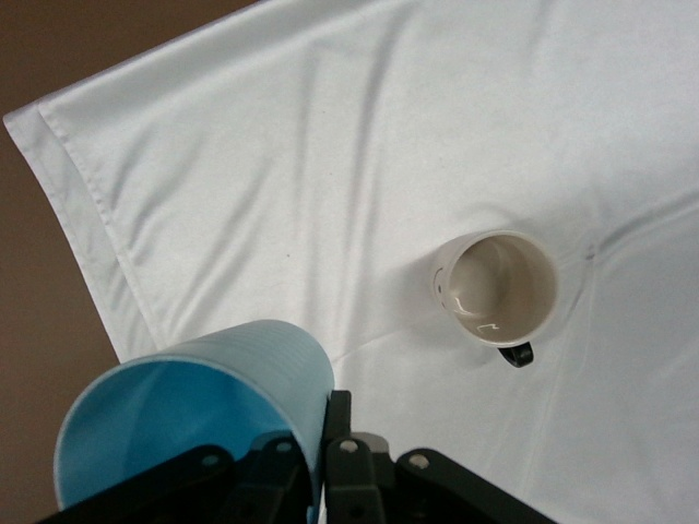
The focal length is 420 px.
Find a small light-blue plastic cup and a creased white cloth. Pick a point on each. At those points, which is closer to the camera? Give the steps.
Small light-blue plastic cup: at (229, 386), depth ≈ 19.7 cm
Creased white cloth: at (277, 164), depth ≈ 41.3 cm
Compare the depths: 19.7 < 41.3
Closer: small light-blue plastic cup
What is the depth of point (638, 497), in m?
0.441
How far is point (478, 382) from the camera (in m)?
0.432
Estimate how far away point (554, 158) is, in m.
0.413
